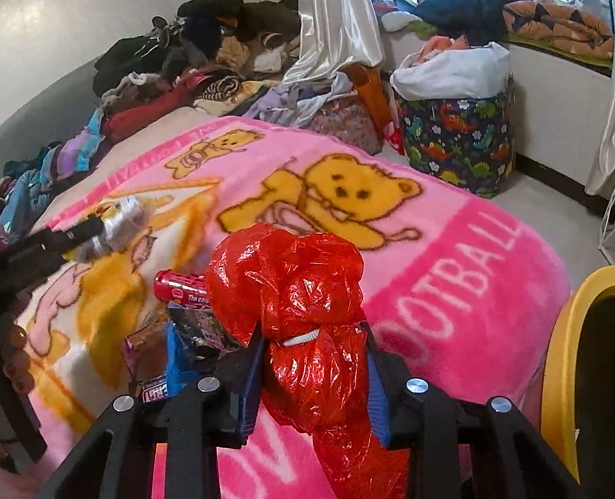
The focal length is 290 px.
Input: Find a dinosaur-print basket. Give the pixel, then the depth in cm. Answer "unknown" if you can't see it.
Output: [456, 138], 91.3 centimetres
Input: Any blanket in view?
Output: Yes
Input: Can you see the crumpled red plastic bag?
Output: Yes
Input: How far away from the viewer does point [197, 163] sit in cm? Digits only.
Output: 52.2
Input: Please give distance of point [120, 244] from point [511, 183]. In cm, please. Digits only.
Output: 143.4
